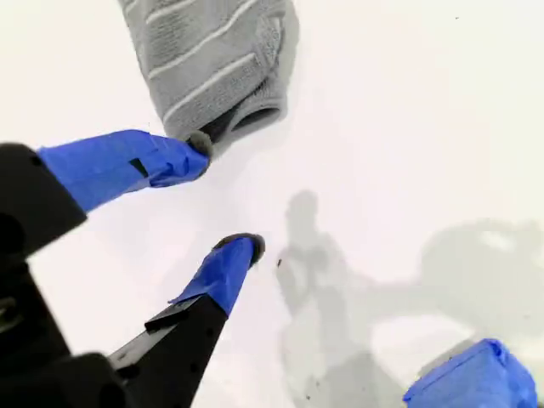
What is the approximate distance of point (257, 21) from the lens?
0.18 meters

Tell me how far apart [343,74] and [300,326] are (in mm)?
135

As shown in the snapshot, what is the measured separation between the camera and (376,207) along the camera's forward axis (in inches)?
7.45

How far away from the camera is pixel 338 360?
0.20 metres

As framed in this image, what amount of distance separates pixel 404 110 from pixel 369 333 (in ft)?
0.37

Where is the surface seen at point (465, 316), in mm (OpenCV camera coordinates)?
(88, 52, 179)

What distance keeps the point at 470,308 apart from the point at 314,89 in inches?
5.07

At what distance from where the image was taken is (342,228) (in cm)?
19.8

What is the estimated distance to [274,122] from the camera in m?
0.21

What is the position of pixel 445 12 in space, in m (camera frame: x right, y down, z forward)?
(0.076, -0.085, 0.172)

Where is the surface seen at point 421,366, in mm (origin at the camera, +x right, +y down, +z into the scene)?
(71, 80, 188)

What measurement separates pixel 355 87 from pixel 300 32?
0.04 metres

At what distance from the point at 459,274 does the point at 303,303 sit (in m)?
0.08

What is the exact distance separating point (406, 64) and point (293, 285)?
4.94 inches

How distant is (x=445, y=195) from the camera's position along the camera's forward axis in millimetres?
178

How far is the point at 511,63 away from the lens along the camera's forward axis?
6.50 inches

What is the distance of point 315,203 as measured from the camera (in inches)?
7.96

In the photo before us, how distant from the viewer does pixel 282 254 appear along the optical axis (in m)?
0.21
